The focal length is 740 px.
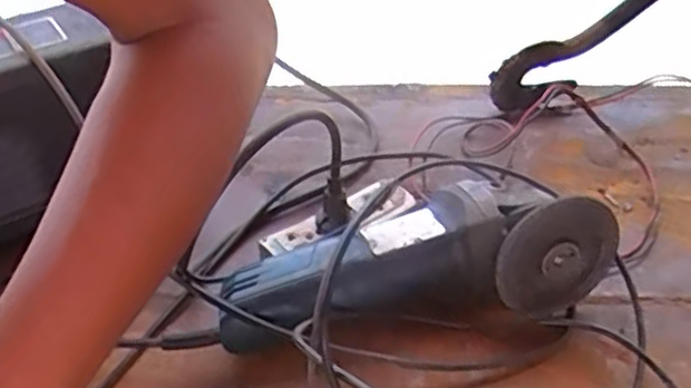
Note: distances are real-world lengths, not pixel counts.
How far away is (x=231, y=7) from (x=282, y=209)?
34.1 cm

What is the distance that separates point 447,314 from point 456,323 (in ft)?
0.033

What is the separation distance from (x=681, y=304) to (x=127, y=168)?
1.496ft

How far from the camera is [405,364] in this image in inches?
19.90

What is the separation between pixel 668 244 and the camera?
2.023 ft

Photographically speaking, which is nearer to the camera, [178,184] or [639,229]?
[178,184]

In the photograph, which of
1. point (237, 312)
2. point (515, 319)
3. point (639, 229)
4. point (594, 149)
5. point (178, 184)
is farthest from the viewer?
point (594, 149)

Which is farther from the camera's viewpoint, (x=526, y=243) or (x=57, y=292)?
(x=526, y=243)

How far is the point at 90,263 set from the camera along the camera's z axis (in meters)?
0.266

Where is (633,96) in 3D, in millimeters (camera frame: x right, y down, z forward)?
(325, -110, 833)

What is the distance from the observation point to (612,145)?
715mm

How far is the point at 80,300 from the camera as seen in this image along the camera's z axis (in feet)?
0.848

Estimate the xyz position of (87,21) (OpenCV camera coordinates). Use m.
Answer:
(-0.214, -0.143, 0.611)

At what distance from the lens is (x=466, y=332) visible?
1.786 feet

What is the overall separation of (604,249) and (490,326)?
0.101m

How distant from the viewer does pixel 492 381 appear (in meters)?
0.510

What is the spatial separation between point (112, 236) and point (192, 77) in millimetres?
76

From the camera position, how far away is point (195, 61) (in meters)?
0.309

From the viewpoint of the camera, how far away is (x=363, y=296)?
534 millimetres

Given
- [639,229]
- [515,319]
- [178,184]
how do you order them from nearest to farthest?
[178,184] → [515,319] → [639,229]

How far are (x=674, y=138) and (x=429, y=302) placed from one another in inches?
13.88

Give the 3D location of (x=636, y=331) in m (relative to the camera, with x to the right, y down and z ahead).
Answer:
(0.218, 0.103, 0.551)
